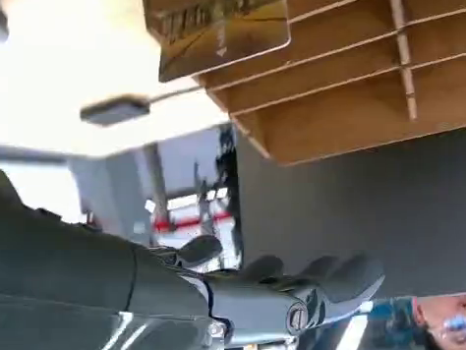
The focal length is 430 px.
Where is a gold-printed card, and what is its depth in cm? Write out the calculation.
Location: (224, 29)
Opposite edges: (160, 47), (287, 11)
Apparent span = √((287 − 160)² + (47 − 11)²) = 132 px
True span ≈ 5.5 cm
Distance = focal length × true span ÷ apparent span = 430 × 5.5 ÷ 132 = 17.9 cm
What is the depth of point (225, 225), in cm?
252.6
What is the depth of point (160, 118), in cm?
62.9
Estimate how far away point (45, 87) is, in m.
0.436
